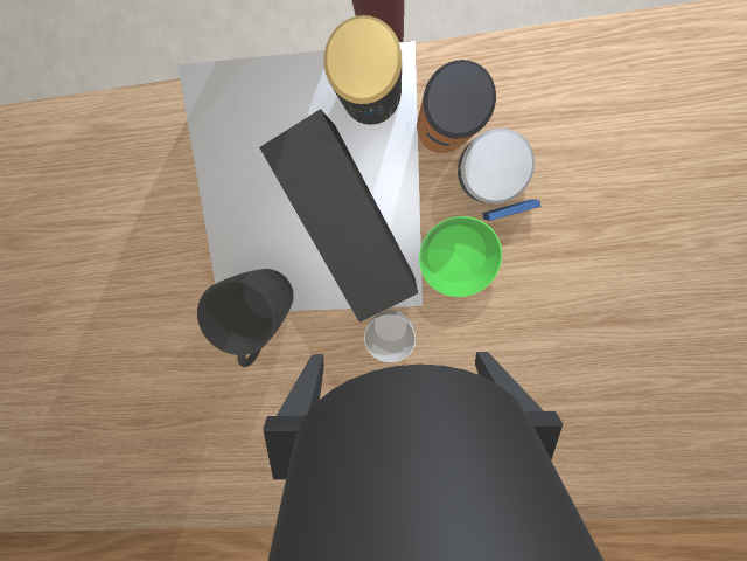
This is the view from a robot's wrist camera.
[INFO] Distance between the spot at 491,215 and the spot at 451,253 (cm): 7.0cm
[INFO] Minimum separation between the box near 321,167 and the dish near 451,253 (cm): 1.2cm
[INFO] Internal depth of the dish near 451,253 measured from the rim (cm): 2.7cm
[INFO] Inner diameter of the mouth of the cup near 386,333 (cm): 6.4cm
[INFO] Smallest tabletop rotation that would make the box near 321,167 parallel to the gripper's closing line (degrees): 62°
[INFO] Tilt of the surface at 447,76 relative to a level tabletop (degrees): 1°
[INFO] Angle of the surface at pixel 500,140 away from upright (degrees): 90°
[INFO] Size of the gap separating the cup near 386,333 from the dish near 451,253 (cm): 5.2cm
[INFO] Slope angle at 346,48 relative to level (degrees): 0°
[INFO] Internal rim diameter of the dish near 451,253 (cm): 9.9cm
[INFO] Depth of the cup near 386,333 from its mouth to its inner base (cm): 4.5cm
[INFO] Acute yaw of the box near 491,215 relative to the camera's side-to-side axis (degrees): 16°
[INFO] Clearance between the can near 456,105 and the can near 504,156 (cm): 0.5cm
